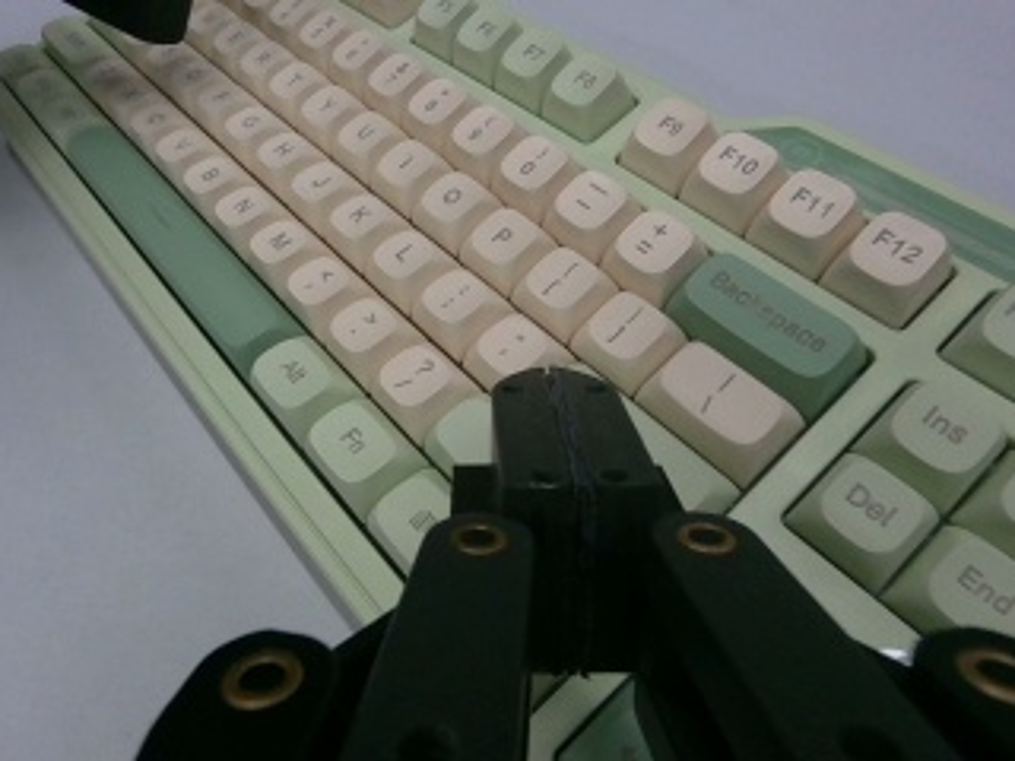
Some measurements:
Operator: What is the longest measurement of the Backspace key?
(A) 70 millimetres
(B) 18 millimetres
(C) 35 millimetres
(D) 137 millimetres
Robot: C
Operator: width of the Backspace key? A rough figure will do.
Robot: 18 millimetres
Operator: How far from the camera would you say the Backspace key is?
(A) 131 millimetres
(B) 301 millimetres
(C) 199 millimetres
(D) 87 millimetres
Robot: A
